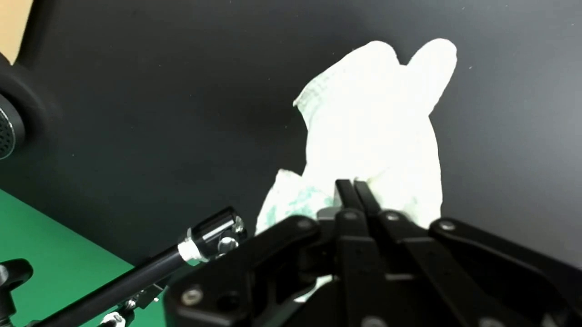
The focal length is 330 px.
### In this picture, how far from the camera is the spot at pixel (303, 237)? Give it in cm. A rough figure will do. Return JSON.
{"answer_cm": 11}

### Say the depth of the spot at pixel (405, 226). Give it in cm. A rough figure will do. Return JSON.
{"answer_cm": 12}

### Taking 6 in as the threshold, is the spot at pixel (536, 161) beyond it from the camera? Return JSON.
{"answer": true}

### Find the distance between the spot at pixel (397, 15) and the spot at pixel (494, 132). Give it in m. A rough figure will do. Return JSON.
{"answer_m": 0.16}

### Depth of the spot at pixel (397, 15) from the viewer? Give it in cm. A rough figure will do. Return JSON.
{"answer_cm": 31}

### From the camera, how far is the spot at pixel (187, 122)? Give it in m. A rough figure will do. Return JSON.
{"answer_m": 0.39}

